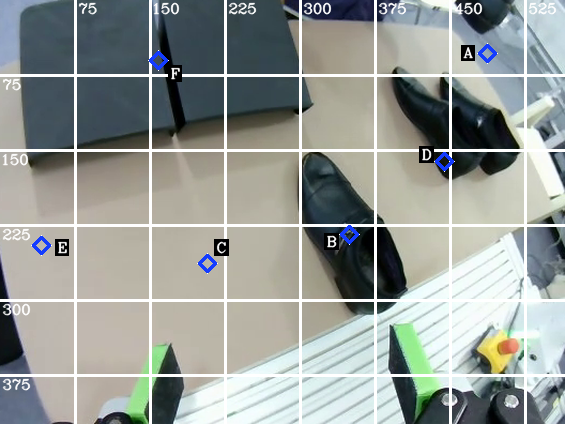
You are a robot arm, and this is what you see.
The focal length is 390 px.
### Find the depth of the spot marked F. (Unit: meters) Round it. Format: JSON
{"result_m": 0.52}

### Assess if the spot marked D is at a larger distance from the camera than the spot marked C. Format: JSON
{"result": true}

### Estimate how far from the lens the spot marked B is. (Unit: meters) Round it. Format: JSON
{"result_m": 0.52}

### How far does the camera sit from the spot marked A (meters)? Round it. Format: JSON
{"result_m": 2.56}

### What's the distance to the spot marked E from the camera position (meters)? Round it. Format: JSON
{"result_m": 0.46}

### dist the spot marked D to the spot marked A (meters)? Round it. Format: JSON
{"result_m": 2.49}

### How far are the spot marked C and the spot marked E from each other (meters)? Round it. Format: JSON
{"result_m": 0.24}

